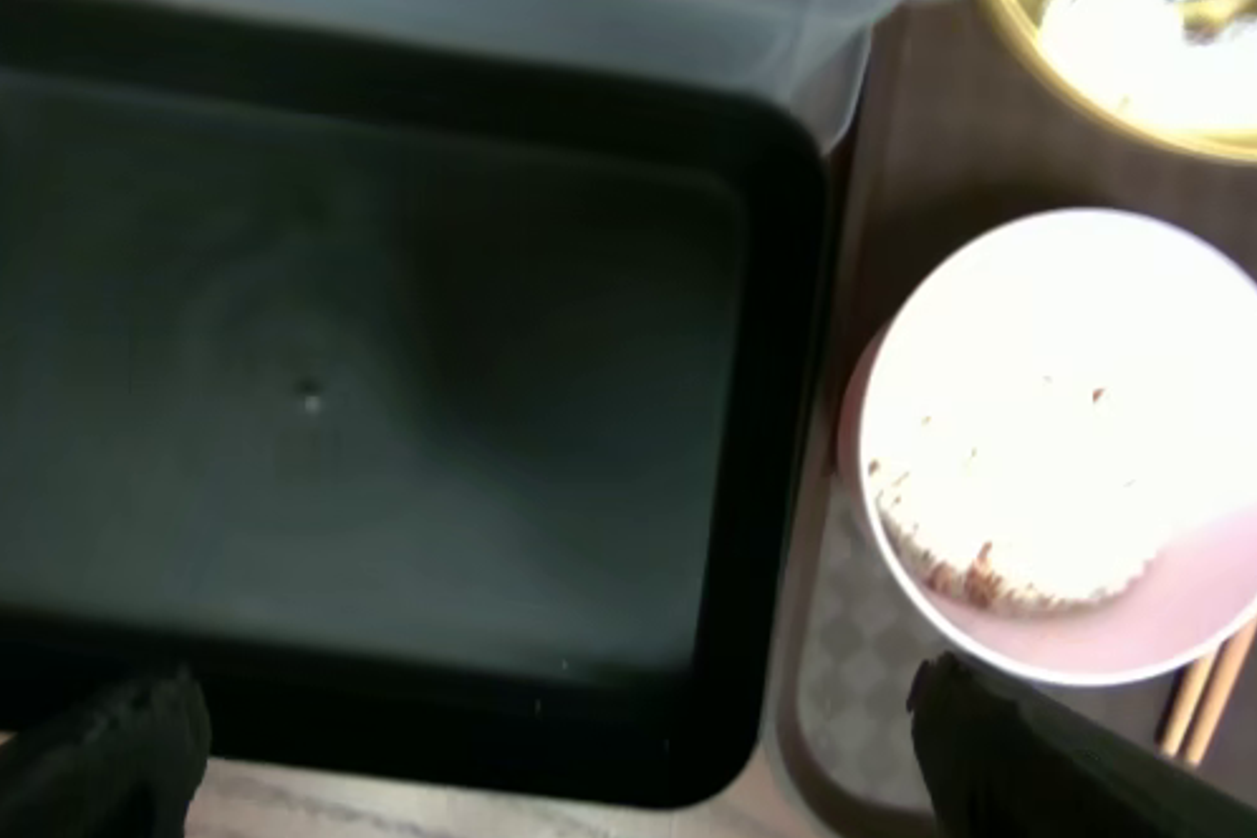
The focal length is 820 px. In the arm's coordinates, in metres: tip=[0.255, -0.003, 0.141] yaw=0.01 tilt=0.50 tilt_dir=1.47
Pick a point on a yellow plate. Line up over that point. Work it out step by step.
Yellow plate: at (1235, 145)
Spot straight below the gripper: (520, 540)
Gap right in the picture ≈ 0.214 m
Gap up in the picture ≈ 0.122 m
Picture right, in the arm's axes = (cos(yaw), sin(yaw)) = (cos(0.01), sin(0.01)) = (1.000, 0.010)
Picture up, in the arm's axes = (-sin(yaw), cos(yaw)) = (-0.010, 1.000)
Move = gap right * picture right + gap up * picture up = 0.214 * (1.000, 0.010) + 0.122 * (-0.010, 1.000) = (0.213, 0.124) m
Target = tip + move = (0.255, -0.003) + (0.213, 0.124) = (0.468, 0.121) m
Length of the move = sqrt(0.213^2 + 0.124^2) = 0.246 m
Lined up already (within 0.02 m)? 0.246 >= 0.02, so no
